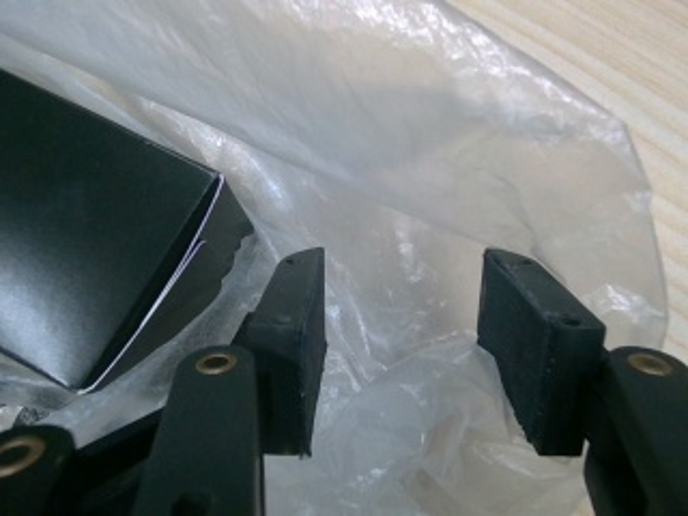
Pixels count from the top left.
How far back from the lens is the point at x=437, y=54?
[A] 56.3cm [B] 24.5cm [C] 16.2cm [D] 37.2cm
C
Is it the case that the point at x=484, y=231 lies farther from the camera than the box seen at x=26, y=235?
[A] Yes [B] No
A
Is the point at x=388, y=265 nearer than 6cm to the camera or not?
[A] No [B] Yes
A
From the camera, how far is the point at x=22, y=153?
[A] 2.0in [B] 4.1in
B
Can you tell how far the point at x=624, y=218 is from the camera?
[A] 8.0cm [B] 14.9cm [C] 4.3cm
B
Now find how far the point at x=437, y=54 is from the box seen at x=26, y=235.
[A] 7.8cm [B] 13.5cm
B
